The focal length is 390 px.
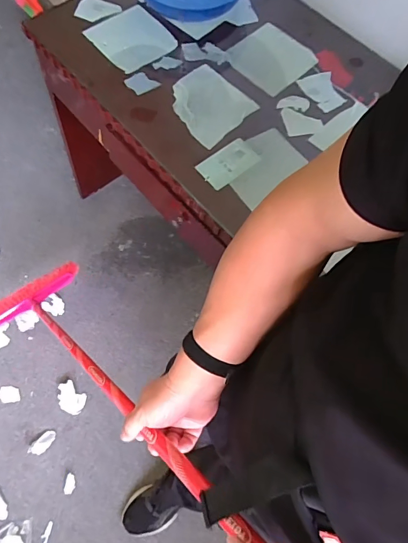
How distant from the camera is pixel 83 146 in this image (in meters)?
1.31

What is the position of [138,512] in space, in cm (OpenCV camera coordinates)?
(-19.8, 69.7, 113.5)

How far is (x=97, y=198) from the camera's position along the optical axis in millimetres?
1541

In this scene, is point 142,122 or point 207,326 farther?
point 142,122

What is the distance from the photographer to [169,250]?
1499mm

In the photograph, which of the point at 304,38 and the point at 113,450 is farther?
the point at 113,450

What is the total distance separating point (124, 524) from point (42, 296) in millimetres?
703

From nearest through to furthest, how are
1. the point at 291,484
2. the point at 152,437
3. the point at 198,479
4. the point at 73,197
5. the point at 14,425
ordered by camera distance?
the point at 291,484, the point at 198,479, the point at 152,437, the point at 14,425, the point at 73,197

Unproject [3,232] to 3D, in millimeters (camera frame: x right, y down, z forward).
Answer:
(-789, -154, 1442)

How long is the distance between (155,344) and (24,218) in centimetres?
71.8

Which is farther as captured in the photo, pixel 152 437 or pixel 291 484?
pixel 152 437

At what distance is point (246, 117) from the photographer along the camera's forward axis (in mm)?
841

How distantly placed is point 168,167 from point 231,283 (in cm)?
39.5

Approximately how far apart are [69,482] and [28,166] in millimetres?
1195

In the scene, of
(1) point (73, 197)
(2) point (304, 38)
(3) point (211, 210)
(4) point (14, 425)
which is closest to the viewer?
(3) point (211, 210)

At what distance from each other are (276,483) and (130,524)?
38.70 inches

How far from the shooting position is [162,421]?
49.5 centimetres

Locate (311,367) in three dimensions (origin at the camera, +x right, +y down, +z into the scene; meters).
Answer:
(0.082, 0.076, 0.326)

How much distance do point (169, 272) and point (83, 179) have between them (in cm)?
49.7

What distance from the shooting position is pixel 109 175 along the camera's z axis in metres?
1.49

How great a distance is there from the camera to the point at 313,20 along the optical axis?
97.0cm

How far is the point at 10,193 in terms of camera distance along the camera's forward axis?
4.906 ft

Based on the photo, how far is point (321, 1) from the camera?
3.081ft
